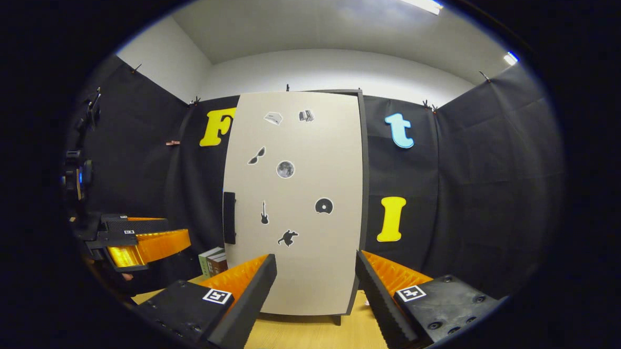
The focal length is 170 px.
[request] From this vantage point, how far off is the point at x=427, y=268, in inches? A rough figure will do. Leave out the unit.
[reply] 29
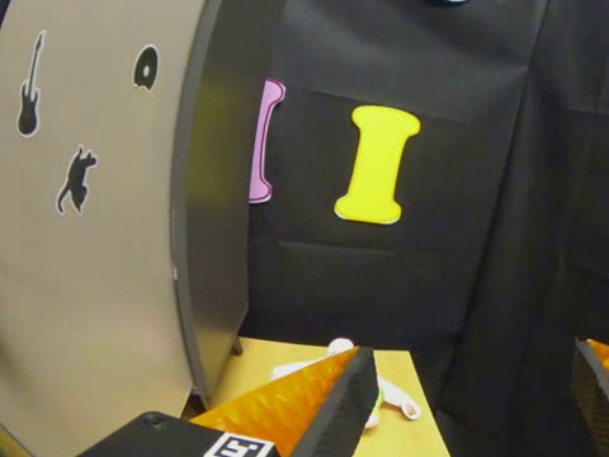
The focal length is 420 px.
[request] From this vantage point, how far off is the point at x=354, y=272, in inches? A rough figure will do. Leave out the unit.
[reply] 39
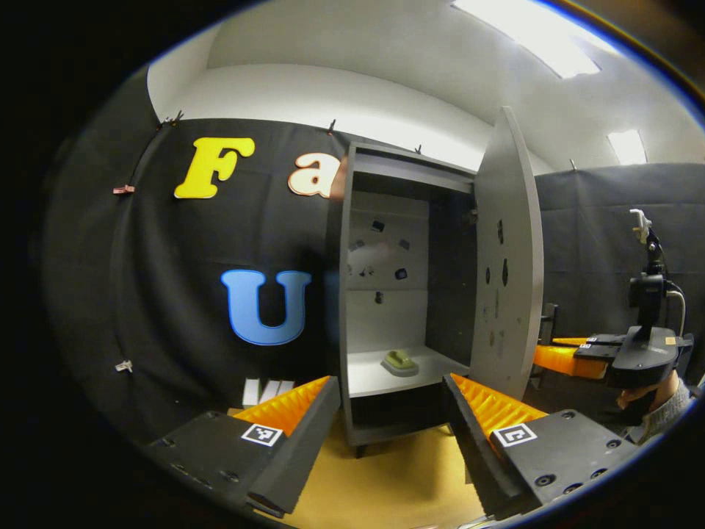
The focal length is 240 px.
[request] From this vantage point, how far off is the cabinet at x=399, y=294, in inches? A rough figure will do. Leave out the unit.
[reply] 32
